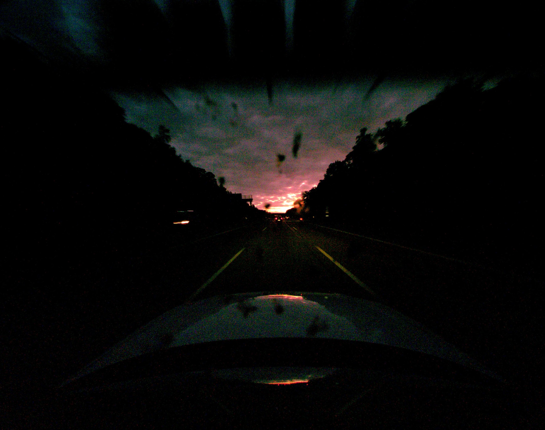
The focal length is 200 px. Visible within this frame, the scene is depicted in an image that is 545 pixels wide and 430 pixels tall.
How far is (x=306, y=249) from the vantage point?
28.8 ft

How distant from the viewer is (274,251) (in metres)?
8.41

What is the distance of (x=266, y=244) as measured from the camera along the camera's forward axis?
1035cm

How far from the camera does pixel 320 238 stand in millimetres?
12699

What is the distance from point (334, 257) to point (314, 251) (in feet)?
4.40

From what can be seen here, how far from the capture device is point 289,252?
8.21 m

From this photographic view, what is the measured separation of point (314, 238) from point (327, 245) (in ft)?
9.77

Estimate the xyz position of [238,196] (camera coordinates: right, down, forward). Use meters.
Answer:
(-10.36, -4.78, 56.35)

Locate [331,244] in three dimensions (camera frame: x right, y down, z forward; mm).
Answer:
(2730, 1504, 10059)

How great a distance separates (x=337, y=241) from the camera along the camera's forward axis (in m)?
11.0

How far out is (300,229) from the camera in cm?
2158

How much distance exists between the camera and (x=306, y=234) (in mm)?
15318

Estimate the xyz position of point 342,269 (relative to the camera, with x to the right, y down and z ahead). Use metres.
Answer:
(1.82, 1.50, 5.60)

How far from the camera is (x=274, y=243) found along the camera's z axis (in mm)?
10886
